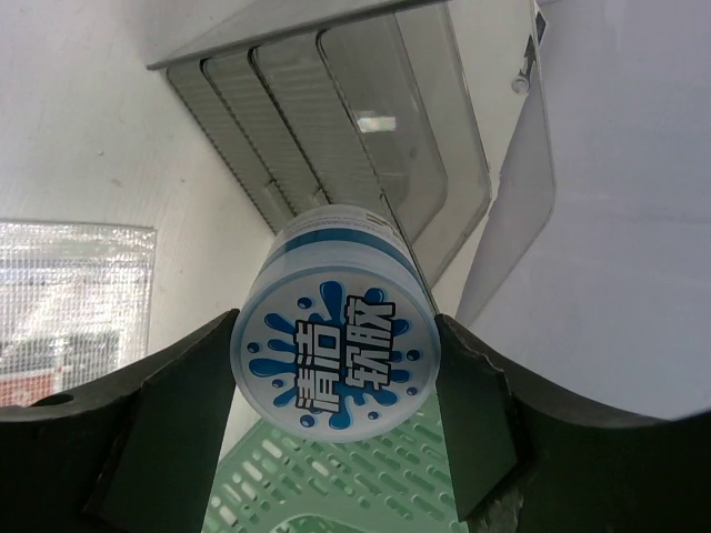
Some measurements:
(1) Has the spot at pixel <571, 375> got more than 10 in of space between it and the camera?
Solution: Yes.
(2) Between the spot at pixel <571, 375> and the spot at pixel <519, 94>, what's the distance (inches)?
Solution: Roughly 16.3 in in a straight line.
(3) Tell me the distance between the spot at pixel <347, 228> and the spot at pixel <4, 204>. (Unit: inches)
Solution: 8.7 in
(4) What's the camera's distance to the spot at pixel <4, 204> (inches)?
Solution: Its depth is about 9.6 in.
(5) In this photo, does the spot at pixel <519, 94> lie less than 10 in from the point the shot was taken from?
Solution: No.
